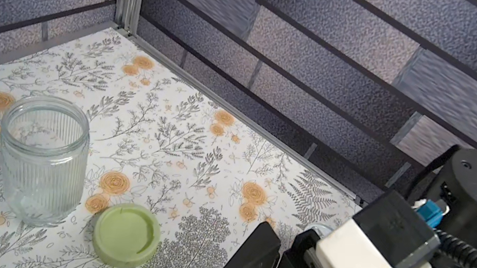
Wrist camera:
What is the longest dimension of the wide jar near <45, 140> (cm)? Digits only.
14.0
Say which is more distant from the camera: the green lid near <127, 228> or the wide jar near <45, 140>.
green lid
